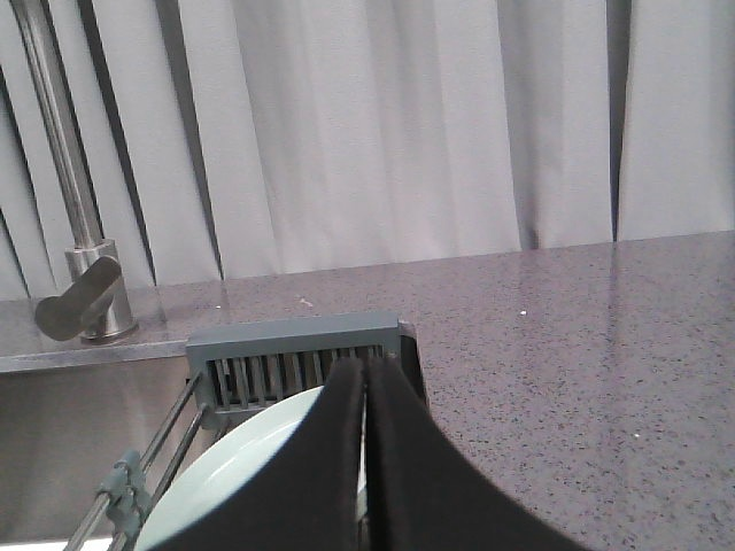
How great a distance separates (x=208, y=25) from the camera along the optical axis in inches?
23.67

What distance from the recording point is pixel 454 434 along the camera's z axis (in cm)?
34.4

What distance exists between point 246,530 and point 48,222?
721 mm

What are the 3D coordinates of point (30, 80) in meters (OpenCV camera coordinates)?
(-0.366, -0.193, 0.624)

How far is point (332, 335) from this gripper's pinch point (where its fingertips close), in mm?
387

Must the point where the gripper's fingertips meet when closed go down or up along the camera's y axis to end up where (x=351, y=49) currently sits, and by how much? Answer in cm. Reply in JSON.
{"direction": "up", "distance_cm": 25.3}

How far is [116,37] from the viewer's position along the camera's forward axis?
0.604m

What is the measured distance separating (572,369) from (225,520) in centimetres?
37.5

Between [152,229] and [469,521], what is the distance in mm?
667

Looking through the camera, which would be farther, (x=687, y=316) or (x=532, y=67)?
(x=532, y=67)

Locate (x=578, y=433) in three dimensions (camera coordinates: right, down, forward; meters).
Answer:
(0.121, 0.101, 0.329)

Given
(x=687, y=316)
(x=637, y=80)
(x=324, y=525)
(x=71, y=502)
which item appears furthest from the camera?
(x=637, y=80)

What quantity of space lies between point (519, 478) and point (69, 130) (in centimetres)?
45.8

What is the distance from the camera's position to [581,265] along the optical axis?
1.955 feet

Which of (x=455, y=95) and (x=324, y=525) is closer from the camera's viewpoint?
(x=324, y=525)

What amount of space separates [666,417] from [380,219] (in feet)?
1.302

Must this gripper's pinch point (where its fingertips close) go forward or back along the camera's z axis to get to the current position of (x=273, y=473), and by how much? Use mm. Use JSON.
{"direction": "back", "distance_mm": 46}

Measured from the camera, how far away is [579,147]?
636mm

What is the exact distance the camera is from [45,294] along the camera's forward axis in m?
0.706

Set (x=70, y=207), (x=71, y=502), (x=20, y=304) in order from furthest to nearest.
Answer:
(x=20, y=304) → (x=71, y=502) → (x=70, y=207)

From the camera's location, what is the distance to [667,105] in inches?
24.51

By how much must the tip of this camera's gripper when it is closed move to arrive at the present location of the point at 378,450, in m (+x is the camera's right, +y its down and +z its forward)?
(0.002, -0.001, -0.036)

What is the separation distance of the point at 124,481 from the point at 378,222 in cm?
40.1

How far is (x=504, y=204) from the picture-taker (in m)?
0.662

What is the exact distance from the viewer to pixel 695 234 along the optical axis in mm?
650

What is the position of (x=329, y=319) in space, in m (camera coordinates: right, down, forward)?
(-0.035, 0.058, 0.529)

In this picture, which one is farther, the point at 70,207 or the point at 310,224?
the point at 310,224
